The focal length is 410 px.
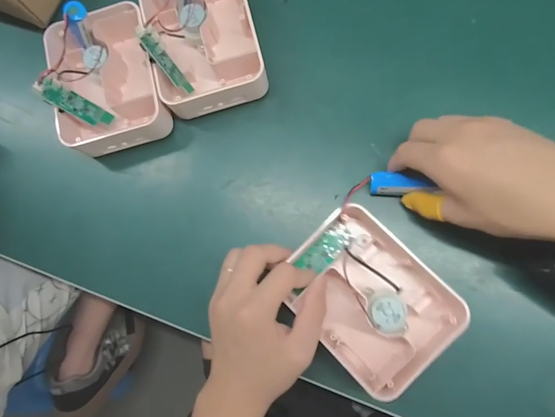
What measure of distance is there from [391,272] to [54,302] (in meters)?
0.518

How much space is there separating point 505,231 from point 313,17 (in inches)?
13.54

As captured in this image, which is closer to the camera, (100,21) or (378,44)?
(100,21)

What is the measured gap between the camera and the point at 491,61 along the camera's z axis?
1.412ft

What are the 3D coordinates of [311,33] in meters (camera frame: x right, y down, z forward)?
(0.042, -0.214, 0.495)

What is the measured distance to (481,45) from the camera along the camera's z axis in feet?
1.421

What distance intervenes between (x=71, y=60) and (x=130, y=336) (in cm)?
66.7

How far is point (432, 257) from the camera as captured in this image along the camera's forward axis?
1.195 ft

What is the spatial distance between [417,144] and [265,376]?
20.8cm

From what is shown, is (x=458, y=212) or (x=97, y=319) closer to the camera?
(x=458, y=212)

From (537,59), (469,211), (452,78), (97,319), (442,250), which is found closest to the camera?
(469,211)

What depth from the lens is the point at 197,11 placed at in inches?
14.64

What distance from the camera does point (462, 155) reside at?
0.278 meters

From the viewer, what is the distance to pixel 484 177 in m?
0.271

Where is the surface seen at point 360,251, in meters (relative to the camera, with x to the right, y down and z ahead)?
(0.072, 0.038, 0.355)

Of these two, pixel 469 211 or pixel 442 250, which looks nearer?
pixel 469 211

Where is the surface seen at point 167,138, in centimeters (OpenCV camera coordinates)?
(-11.1, -7.0, 40.6)

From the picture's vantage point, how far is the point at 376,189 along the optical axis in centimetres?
35.3

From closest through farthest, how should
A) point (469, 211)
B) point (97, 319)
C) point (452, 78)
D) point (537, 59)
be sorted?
point (469, 211)
point (537, 59)
point (452, 78)
point (97, 319)

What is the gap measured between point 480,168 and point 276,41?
1.048 feet

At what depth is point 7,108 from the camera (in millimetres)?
430

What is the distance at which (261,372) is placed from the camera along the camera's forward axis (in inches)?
11.86

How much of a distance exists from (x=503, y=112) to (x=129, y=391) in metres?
1.028
